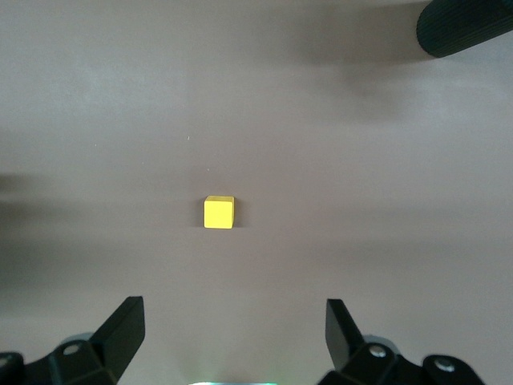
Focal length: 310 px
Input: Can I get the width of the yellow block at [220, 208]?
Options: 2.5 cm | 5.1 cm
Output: 5.1 cm
